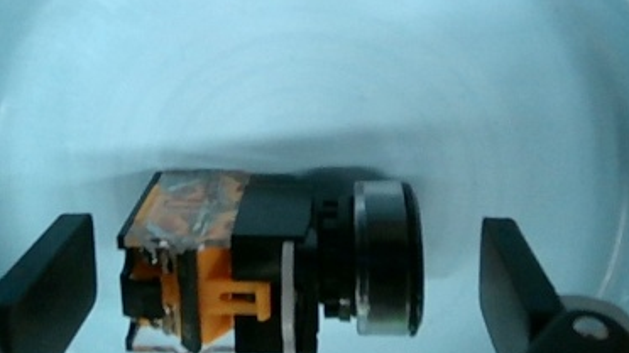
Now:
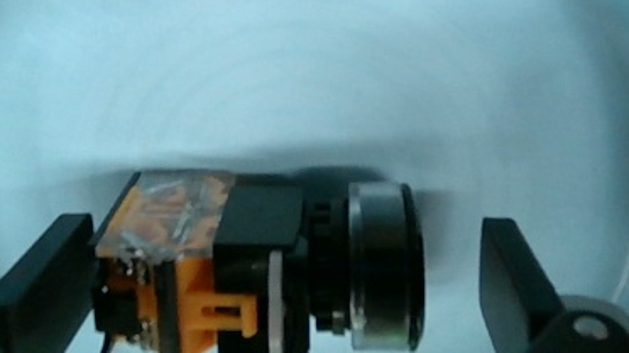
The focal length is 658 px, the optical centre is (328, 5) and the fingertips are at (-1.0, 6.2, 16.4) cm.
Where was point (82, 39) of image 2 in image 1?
[108, 48]
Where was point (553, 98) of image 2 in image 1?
[542, 104]
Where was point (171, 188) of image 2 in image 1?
[190, 186]
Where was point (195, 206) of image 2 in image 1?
[212, 203]
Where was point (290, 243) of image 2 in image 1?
[301, 234]
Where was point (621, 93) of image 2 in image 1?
[604, 100]
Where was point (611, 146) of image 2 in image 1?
[596, 148]
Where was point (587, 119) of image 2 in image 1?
[574, 123]
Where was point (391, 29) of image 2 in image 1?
[393, 40]
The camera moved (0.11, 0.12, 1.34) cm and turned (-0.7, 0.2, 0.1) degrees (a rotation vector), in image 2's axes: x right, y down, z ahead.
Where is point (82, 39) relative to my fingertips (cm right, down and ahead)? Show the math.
Match in image 1: (108, 48)
Lens distortion: small
Corrected for the turn = (108, 48) rotated by (0.7, -0.2, -0.1) degrees = (106, 40)
Disparity in x = 106 − 82 = 24 px
Pixels from centre = 106 − 328 = -222 px
Depth = (focal length × move right − pixels from centre × move ahead) ÷ disparity = (658 × 0.11 − (-222) × 1.34) ÷ 24 = (72.38 − (-297.48)) ÷ 24 = 369.86 ÷ 24 = 15.4 cm
Right of the camera = (x − centre x) × depth ÷ focal length = (82 − 328) × 15.4 ÷ 658 = -5.8 cm
Down from the camera = (y − centre y) × depth ÷ focal length = (39 − 5) × 15.4 ÷ 658 = 0.8 cm
Offset = (right, down, depth) − fingertips = (-5.8, 0.8, 15.4) − (-1.0, 6.2, 16.4) = (-4.8, -5.4, -1.0) cm
Between the fingers? no
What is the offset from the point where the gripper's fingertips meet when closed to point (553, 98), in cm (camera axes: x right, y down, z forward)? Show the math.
Match in image 1: (542, 104)
Lens distortion: small
Corrected for the turn = (542, 104) rotated by (0.7, -0.2, -0.1) degrees = (539, 95)
Disparity in x = 539 − 553 = -14 px
Pixels from centre = 539 − 328 = 211 px
Depth = (focal length × move right − pixels from centre × move ahead) ÷ disparity = (658 × 0.11 − 211 × 1.34) ÷ (-14) = (72.38 − 282.74) ÷ (-14) = -210.36 ÷ (-14) = 15.0 cm
Right of the camera = (x − centre x) × depth ÷ focal length = (553 − 328) × 15.0 ÷ 658 = 5.1 cm
Down from the camera = (y − centre y) × depth ÷ focal length = (98 − 5) × 15.0 ÷ 658 = 2.1 cm
Offset = (right, down, depth) − fingertips = (5.1, 2.1, 15.0) − (-1.0, 6.2, 16.4) = (6.1, -4.1, -1.4) cm
Between the fingers? no
